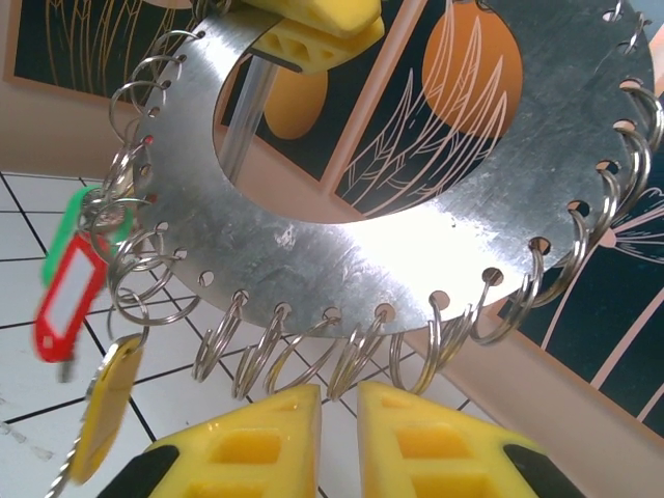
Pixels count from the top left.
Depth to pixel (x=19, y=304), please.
~38.6 centimetres
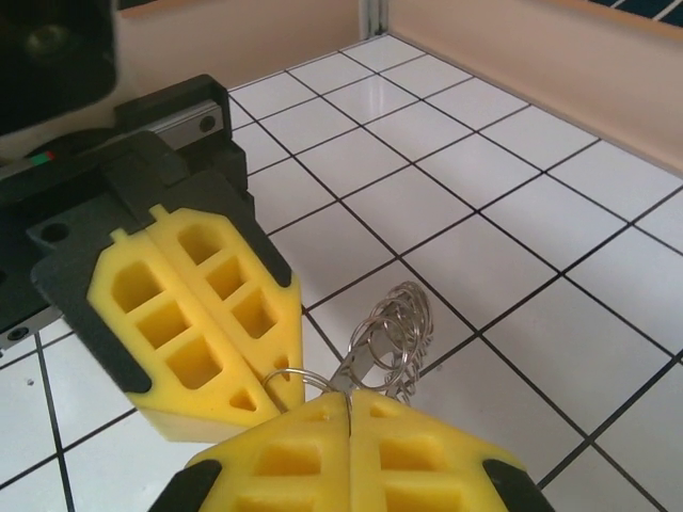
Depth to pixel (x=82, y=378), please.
~32.8 centimetres
